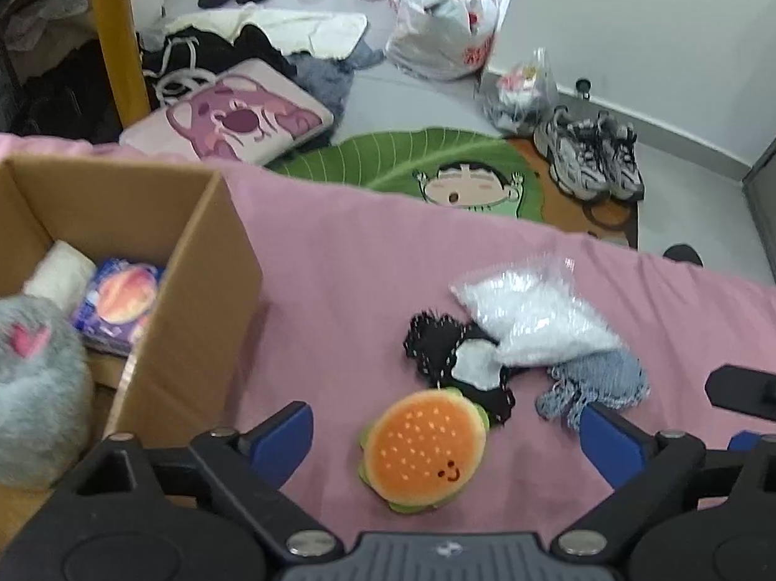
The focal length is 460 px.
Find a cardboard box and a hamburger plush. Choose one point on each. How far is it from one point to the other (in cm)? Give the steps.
Cardboard box: at (166, 214), depth ~ 18.1 cm
Hamburger plush: at (422, 451), depth ~ 19.0 cm
Difference across the image ~ 15.6 cm
Depth difference = 19.0 - 18.1 = 0.9 cm
Distance = sqrt(difference across the image**2 + depth difference**2) = sqrt(15.6**2 + 0.9**2) = 15.6 cm
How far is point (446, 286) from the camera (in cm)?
26.4
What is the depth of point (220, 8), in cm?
120.2
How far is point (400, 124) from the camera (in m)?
1.02
